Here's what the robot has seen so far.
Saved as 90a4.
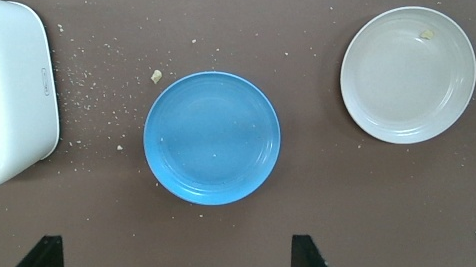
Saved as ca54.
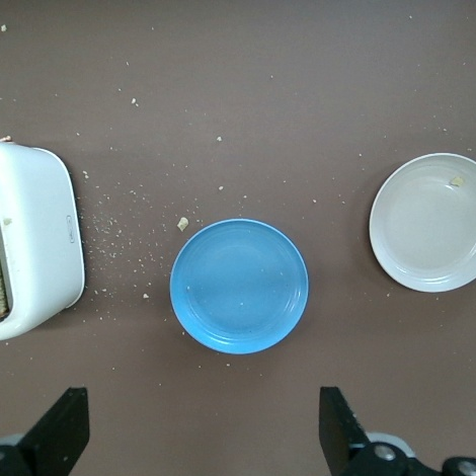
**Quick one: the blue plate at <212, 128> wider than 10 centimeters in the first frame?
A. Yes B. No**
A. Yes

